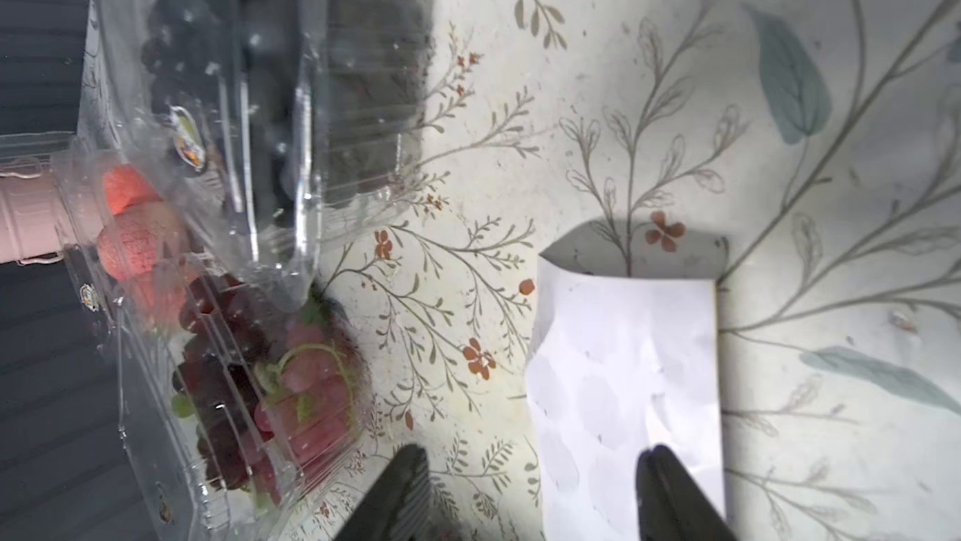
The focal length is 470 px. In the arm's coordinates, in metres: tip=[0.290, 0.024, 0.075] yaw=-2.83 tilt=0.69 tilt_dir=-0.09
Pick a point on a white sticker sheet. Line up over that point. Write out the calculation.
White sticker sheet: at (621, 373)
Going straight down, the gripper lands at: (657, 355)
Gap right in the picture: about -0.012 m
Gap up in the picture: about -0.010 m
Picture right, in the arm's axes = (cos(yaw), sin(yaw)) = (cos(-2.83), sin(-2.83)) = (-0.952, -0.307)
Picture up, in the arm's axes = (-sin(yaw), cos(yaw)) = (0.307, -0.952)
Move = gap right * picture right + gap up * picture up = -0.012 * (-0.952, -0.307) + (-0.010) * (0.307, -0.952) = (0.008, 0.013) m
Target = tip + move = (0.290, 0.024) + (0.008, 0.013) = (0.298, 0.037) m
Distance to move = sqrt(0.008^2 + 0.013^2) = 0.015 m
Lined up to begin with (within 0.02 m)? 0.015 < 0.02, so yes
